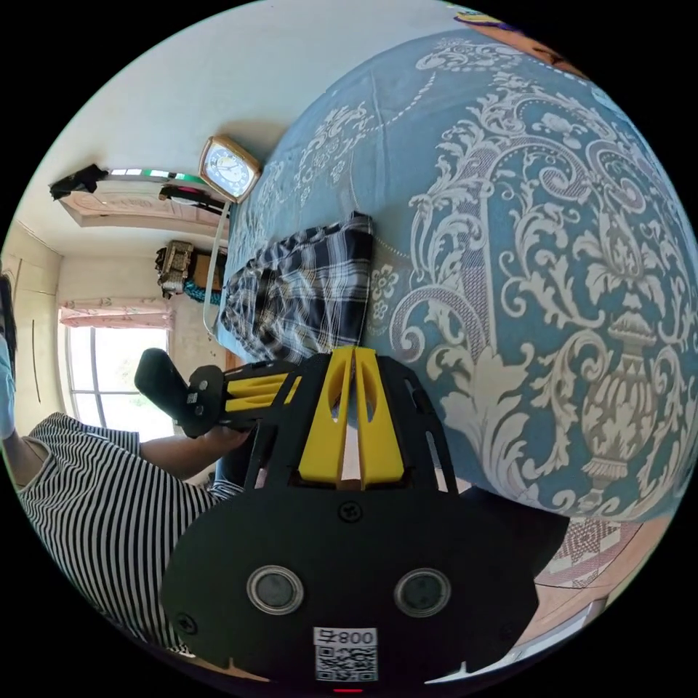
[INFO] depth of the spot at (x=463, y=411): 18.1cm
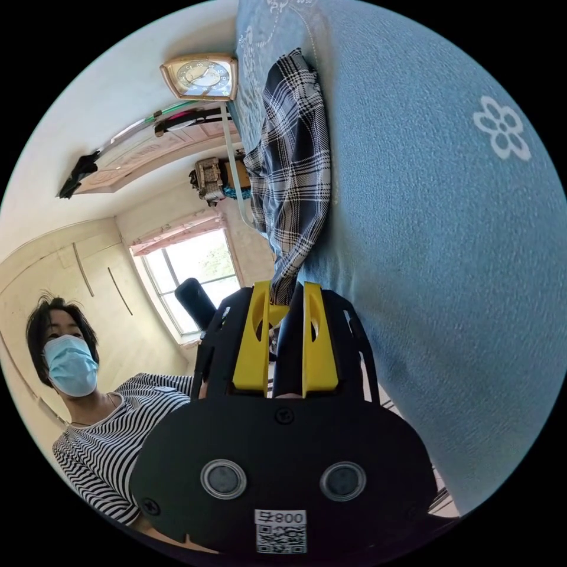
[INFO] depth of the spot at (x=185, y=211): 301.3cm
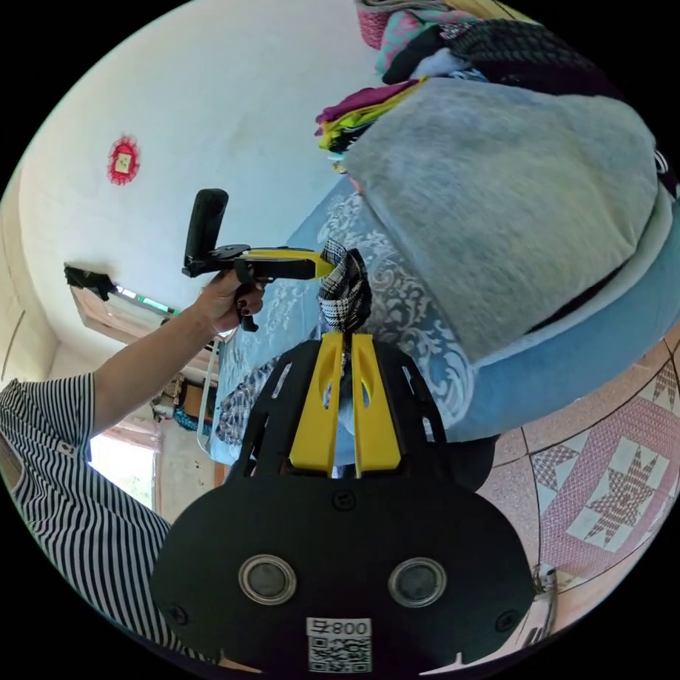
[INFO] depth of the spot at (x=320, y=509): 4.2cm
